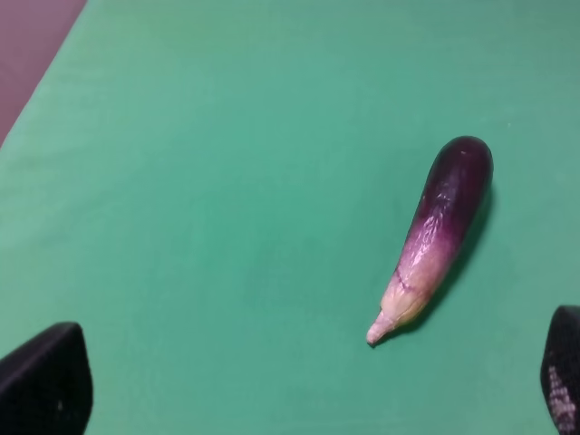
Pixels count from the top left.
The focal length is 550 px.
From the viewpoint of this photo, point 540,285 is 0.38 metres away.
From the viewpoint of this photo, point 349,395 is 0.33 metres away.
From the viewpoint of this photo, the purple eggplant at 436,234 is 0.36 metres away.
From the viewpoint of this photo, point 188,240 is 0.38 metres away.
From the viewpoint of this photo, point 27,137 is 0.42 metres away.
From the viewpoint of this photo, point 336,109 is 0.45 metres away.
